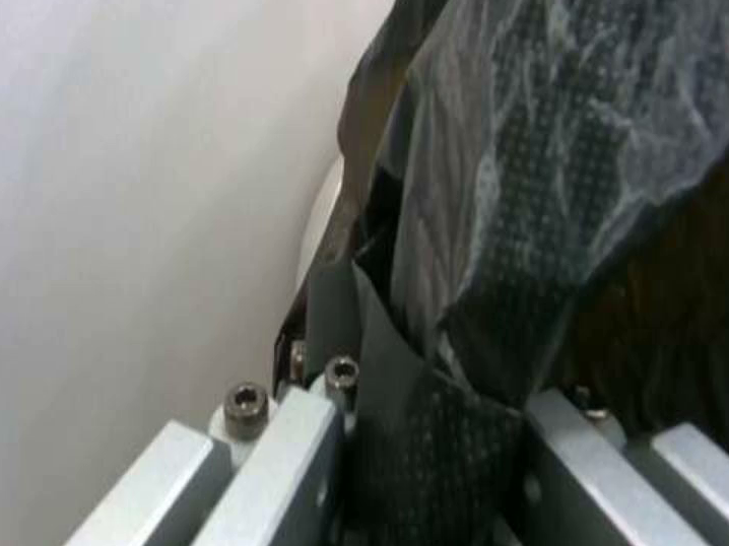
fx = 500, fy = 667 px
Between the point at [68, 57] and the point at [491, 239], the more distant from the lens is the point at [68, 57].
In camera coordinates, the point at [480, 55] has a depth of 0.074 metres.
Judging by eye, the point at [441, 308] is 0.078 metres from the camera.
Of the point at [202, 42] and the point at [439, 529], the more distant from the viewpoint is the point at [202, 42].
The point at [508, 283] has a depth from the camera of 0.071 metres.
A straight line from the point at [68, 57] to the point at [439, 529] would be 0.162 metres long.
